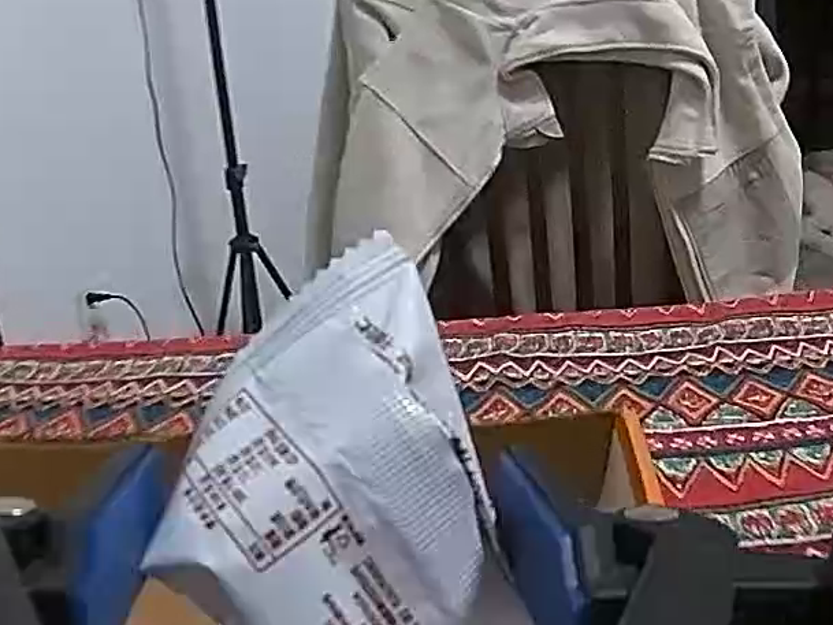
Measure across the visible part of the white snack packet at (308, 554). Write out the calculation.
Actual size ≈ 3.7 cm
Endpoints: (197, 603), (480, 480)
Size in the image = √((480 - 197)² + (603 - 480)²) = 309 px
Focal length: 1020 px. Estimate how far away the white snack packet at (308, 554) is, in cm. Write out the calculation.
Distance from the camera = focal length · actual size / size in the image = 1020 · 3.7 / 309 = 12.2 cm
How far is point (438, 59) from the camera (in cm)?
116.2
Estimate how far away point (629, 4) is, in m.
1.098
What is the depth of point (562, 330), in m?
0.629
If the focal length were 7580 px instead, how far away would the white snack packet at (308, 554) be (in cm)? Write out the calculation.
Distance from the camera = focal length · actual size / size in the image = 7580 · 3.7 / 309 = 90.8 cm
